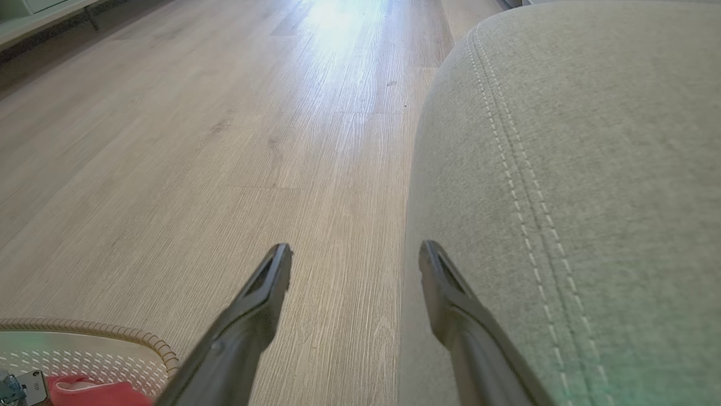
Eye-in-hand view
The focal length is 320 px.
Prompt: i need the depth for pixel (176, 79)
I need it in mm. Number only.
Response: 1036

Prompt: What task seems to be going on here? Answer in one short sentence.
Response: The gripper is open and empty above the floor, so the exact task isn't clear.

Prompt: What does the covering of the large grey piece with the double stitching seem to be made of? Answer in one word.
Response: Fabric

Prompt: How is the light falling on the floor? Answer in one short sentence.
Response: Bright light reflects off the floor near the top of the picture.

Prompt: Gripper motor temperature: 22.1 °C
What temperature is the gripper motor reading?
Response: It reads 22.1 °C.

Prompt: Camera distance of the grey seat near (586, 160), in mm? Number only.
Response: 120

Prompt: i need the depth for the spot near (2, 5)
I need it in mm. Number only.
Response: 986

